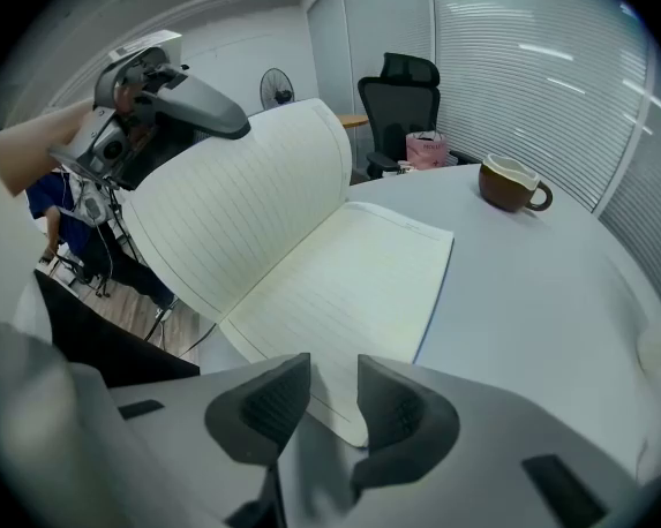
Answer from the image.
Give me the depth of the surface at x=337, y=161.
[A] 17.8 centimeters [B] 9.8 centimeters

A

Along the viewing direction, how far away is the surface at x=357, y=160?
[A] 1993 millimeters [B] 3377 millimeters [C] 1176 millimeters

A

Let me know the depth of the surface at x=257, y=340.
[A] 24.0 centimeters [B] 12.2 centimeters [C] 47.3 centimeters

B

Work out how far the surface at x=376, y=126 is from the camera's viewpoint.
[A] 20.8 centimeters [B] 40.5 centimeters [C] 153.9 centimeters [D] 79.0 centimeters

D

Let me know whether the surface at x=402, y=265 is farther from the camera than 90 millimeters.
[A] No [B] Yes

B

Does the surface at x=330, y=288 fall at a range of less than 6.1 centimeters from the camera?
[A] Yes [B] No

B

